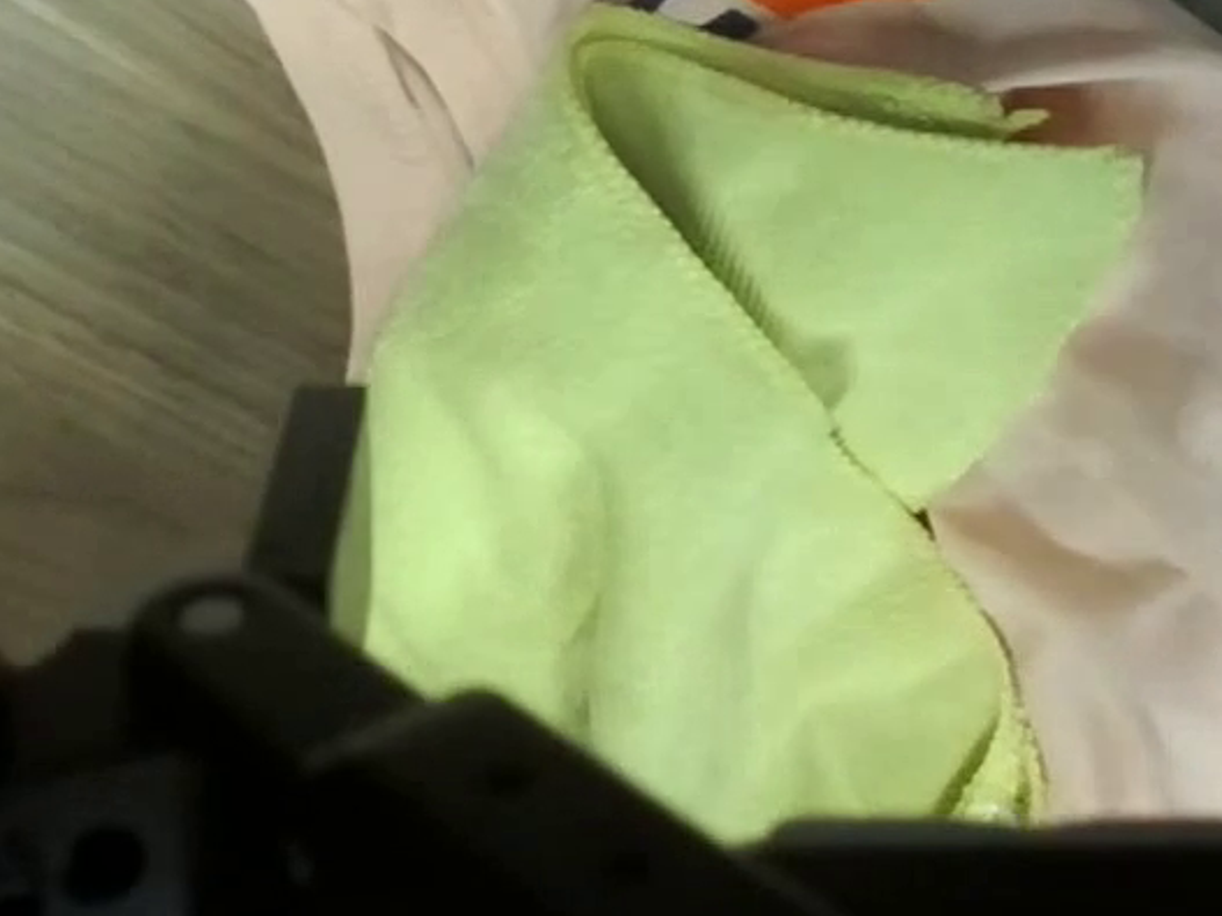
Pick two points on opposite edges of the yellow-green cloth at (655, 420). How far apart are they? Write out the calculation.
Physical size ≈ 11.3 cm
Edges: (370, 372), (962, 472)
Size in the image = sqrt((962 - 370)^2 + (472 - 372)^2) = 600 px
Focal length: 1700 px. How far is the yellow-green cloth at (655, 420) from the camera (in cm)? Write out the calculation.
Depth = focal length * physical size / size in the image = 1700 * 11.3 / 600 = 32.0 cm
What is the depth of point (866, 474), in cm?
32.2
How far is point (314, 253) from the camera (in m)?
0.363
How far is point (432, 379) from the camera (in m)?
0.310
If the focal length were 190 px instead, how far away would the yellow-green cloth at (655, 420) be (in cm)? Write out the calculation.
Depth = focal length * physical size / size in the image = 190 * 11.3 / 600 = 3.6 cm
